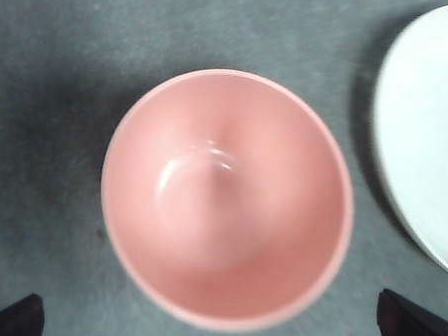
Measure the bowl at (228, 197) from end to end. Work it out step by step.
Physical span ≈ 12.3 cm
Edges: (133, 106), (320, 293)
Span in pixels = √((320 - 133)² + (293 - 106)²) = 264 px
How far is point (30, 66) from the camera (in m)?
0.255
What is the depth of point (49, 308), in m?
0.233
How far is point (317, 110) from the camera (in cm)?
29.5
